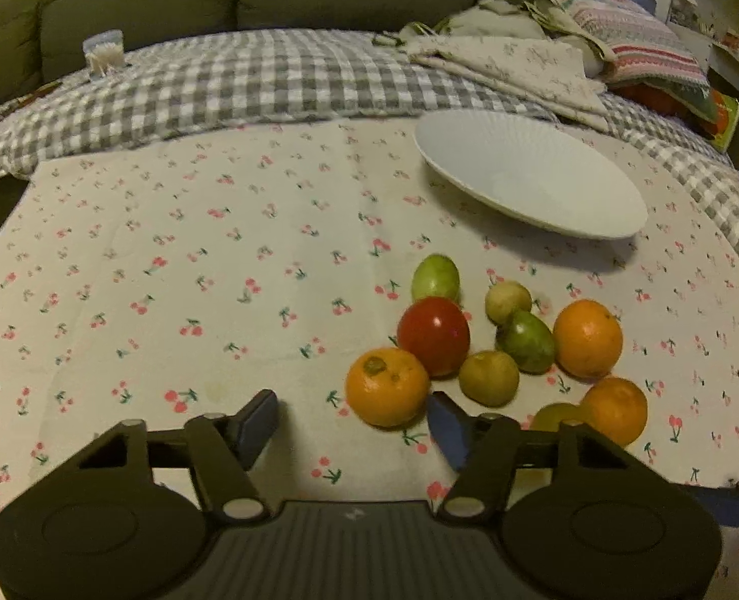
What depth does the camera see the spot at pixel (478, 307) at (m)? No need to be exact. 0.22m
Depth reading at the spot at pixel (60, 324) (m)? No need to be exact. 0.18m
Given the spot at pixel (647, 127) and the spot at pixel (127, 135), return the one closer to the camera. The spot at pixel (127, 135)
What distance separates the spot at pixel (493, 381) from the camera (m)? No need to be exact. 0.16m
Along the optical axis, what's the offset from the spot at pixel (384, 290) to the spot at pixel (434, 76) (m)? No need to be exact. 0.19m
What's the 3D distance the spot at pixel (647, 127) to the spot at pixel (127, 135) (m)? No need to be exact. 0.77m
